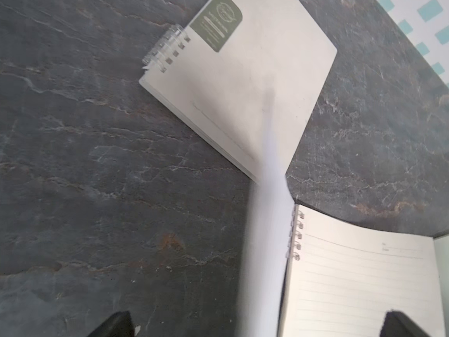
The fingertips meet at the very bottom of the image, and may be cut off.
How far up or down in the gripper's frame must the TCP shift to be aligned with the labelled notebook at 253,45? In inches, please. up 3.4
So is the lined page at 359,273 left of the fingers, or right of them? right
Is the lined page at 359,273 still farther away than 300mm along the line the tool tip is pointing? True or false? false
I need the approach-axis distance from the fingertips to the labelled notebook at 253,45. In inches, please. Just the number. 9.7
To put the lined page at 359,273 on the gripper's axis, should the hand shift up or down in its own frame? down
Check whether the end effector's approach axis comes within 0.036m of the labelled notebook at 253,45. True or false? false
